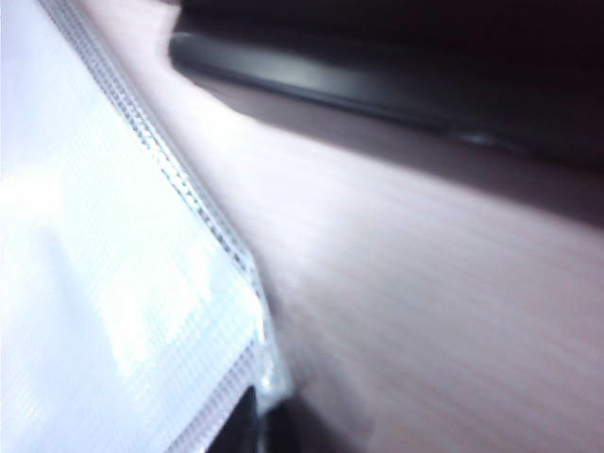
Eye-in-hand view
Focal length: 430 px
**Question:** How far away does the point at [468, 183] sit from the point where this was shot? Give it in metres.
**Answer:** 0.083 metres

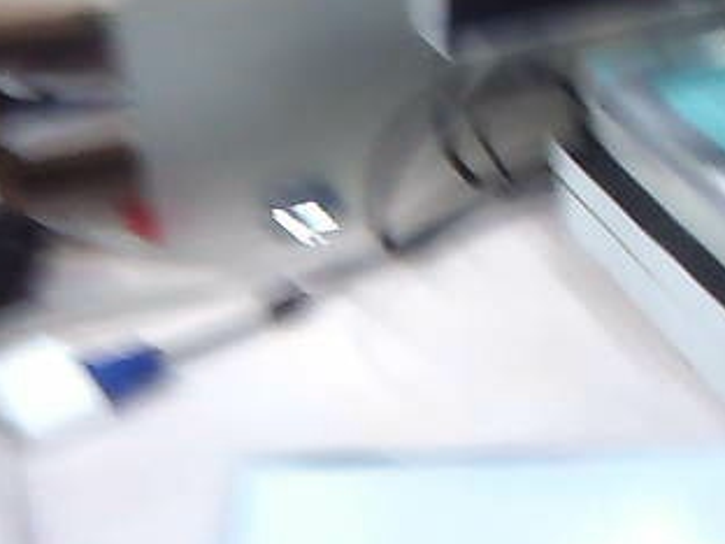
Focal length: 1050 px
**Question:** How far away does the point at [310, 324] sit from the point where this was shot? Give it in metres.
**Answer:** 0.563 metres

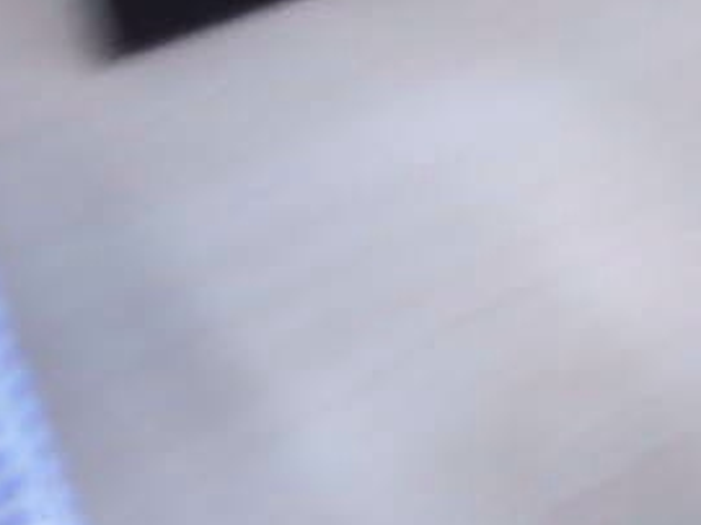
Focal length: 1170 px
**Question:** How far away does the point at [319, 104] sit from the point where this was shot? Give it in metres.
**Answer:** 0.358 metres

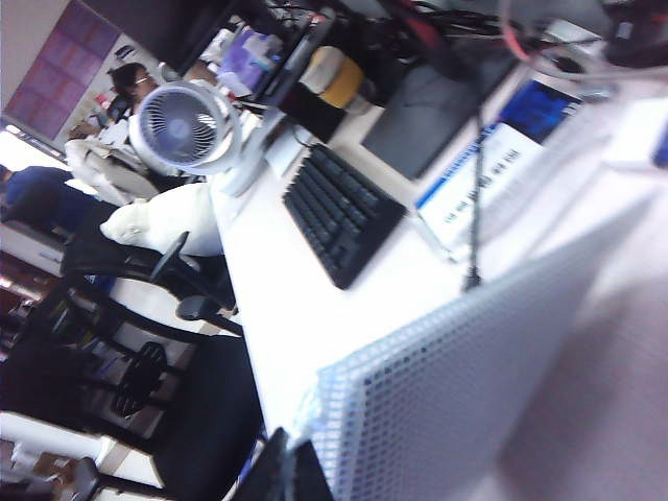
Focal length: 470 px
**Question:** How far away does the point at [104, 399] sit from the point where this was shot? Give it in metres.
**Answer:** 1.713 metres

